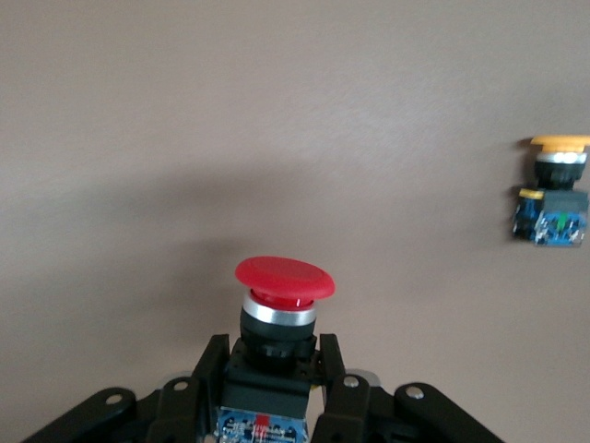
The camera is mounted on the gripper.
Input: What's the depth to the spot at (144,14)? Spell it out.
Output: two hundred forty-four millimetres
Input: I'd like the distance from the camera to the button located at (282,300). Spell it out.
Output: one hundred thirty-four millimetres
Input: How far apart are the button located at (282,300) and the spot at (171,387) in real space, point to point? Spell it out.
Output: forty-seven millimetres
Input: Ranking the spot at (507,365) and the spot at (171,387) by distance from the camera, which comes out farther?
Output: the spot at (507,365)
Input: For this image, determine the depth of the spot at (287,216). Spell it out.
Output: two hundred seventy millimetres
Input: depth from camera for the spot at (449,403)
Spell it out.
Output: one hundred three millimetres
